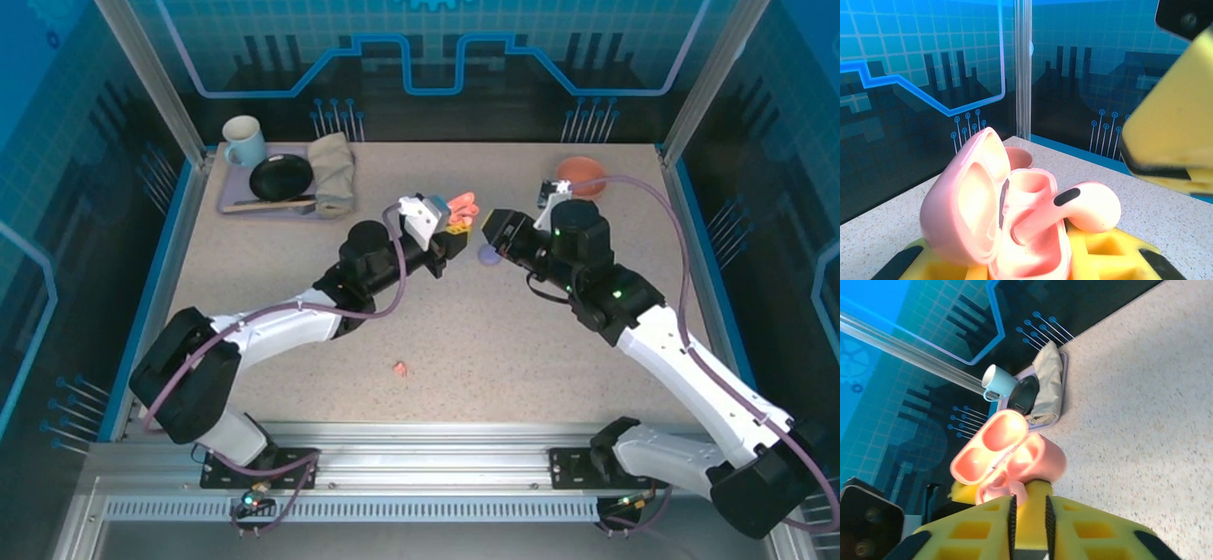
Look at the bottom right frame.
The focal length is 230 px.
The image puts the case @ x=1038, y=458 at a depth of 13.6 cm.
The image puts point x=1181, y=531 at a depth of 29.5 cm.
The image puts point x=1144, y=442 at a depth of 37.6 cm.
The image puts point x=962, y=513 at a depth of 7.3 cm.
The image puts point x=1071, y=421 at a depth of 52.7 cm.
The image puts point x=933, y=423 at a depth of 78.7 cm.
Point x=1146, y=444 has a depth from the camera of 37.2 cm.
